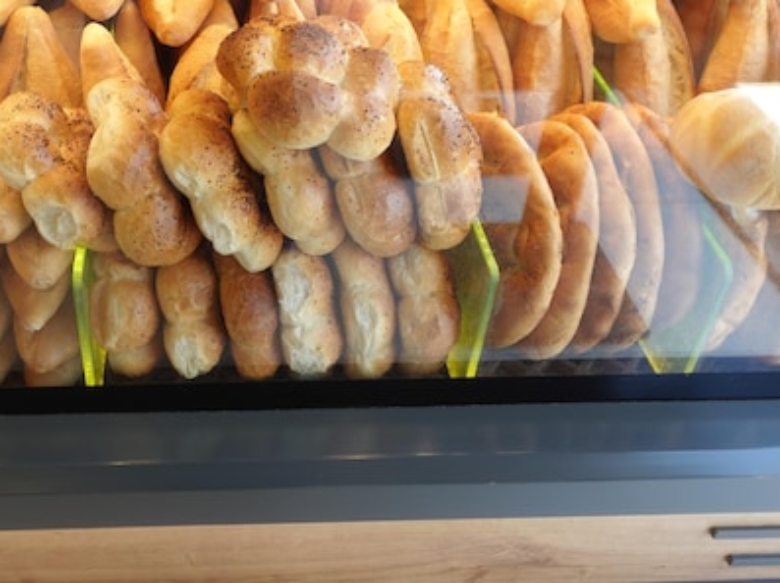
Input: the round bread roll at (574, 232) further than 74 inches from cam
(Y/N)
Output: N.
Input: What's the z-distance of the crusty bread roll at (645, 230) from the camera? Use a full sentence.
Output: The range from the camera to the crusty bread roll at (645, 230) is 44.1 inches.
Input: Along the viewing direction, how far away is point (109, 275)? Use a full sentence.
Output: The distance between the lens and point (109, 275) is 44.6 inches.
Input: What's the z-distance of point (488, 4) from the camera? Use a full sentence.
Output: Point (488, 4) lies at roughly 48.9 inches from the camera.
